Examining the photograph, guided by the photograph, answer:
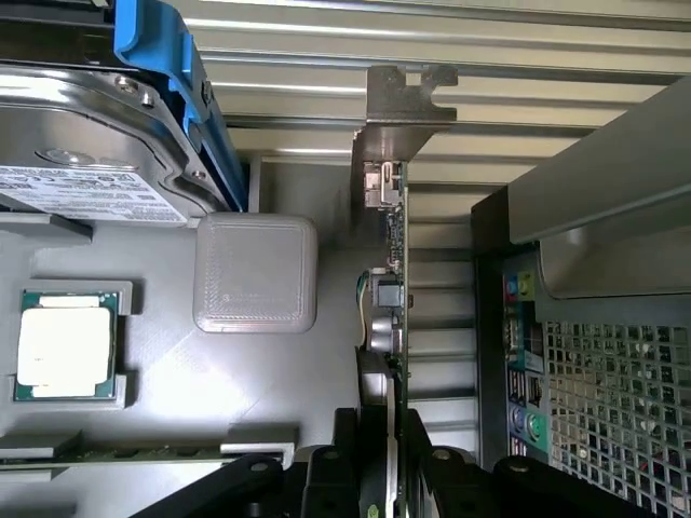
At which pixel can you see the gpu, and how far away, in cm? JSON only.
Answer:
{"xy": [392, 290], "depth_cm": 14.4}

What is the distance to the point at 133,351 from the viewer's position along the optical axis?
22.4 centimetres

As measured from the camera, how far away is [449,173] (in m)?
0.26

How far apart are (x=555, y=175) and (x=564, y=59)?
0.541 feet

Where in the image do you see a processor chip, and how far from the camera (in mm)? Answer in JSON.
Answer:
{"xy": [64, 346], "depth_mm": 207}

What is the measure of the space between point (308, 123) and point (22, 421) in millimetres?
221

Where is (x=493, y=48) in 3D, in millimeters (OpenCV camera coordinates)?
(98, -142, 276)

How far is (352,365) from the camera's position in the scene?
236 mm

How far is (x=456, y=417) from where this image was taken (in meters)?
0.24

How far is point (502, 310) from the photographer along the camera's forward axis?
23.5cm

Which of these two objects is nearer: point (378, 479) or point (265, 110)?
point (378, 479)

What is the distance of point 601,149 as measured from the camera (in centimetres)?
14.1

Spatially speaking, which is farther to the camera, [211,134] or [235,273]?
[211,134]

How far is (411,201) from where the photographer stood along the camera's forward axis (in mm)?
256

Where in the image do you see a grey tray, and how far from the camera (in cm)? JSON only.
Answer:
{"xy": [256, 273], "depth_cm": 9.8}

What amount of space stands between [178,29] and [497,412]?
0.738 feet

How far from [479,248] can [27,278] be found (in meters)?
0.24

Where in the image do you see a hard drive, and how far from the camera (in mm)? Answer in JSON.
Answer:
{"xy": [86, 130], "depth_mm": 108}

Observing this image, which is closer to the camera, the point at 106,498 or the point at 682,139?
the point at 682,139

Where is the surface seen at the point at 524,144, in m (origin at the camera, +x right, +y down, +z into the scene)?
(0.115, -0.077, 0.270)

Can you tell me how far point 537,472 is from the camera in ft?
0.32
